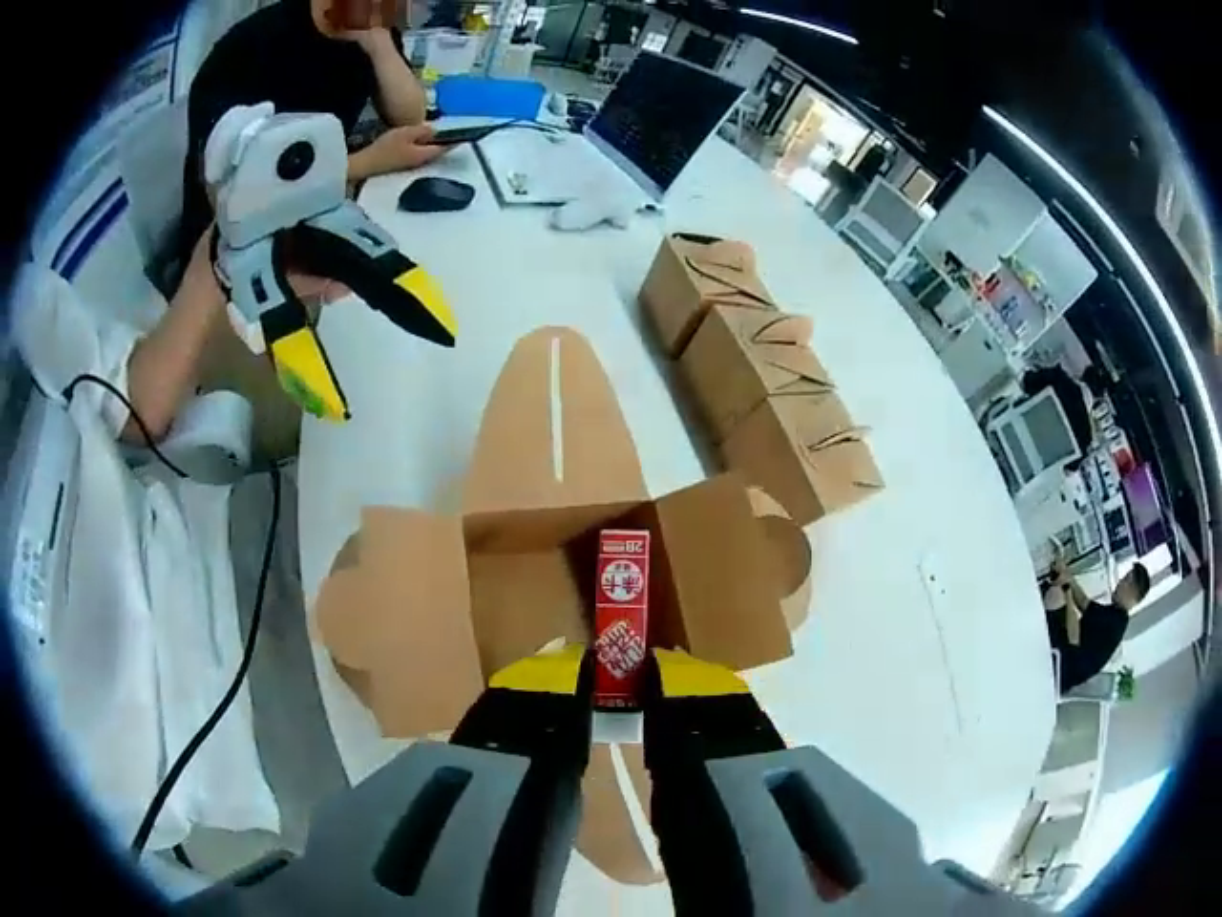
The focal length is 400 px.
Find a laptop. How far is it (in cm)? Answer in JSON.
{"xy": [631, 142], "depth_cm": 54.7}
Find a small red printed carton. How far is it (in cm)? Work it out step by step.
Location: (621, 606)
Endpoints: (594, 619), (646, 620)
Span in pixels = sqrt((646 - 594)^2 + (620 - 619)^2) = 52 px
True span ≈ 1.5 cm
Distance = focal length * true span / span in pixels = 400 * 1.5 / 52 = 11.5 cm
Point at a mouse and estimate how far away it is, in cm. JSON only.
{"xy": [430, 195], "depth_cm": 38.2}
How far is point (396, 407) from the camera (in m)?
0.272
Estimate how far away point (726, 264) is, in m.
0.349
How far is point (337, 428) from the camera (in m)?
0.247
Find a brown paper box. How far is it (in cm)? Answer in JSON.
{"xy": [799, 447], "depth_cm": 26.6}
